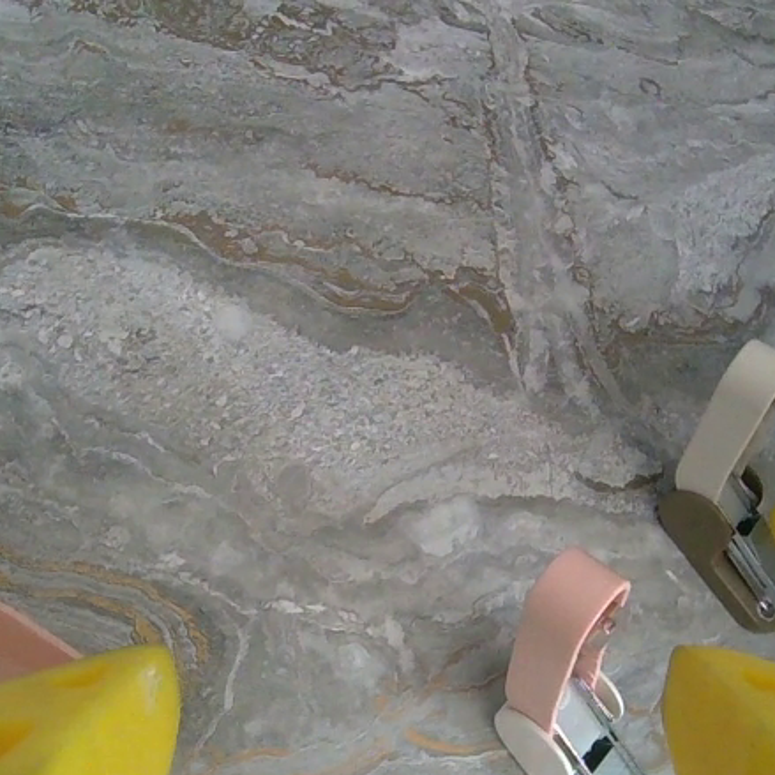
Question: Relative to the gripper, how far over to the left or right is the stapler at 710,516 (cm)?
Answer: 9.9 centimetres to the right

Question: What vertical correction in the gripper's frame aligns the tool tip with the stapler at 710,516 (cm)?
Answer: 5.8 centimetres down

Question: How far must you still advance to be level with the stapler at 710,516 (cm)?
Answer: roughly 13.1 centimetres

